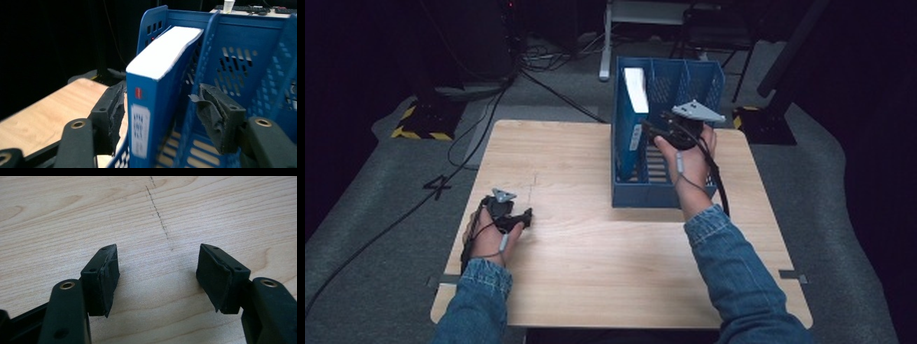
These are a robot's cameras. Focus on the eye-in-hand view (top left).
the spot at (x=109, y=51) vs the spot at (x=256, y=76) closest:
spot at (x=256, y=76)
the rack at pixel (x=245, y=42) range from camera (centimeters):
22.5
the spot at (x=270, y=106) camera range (centimeters):
17.9
point-to-point distance the spot at (x=149, y=14)–the rack at pixel (x=245, y=42) (centimeters):
14.8
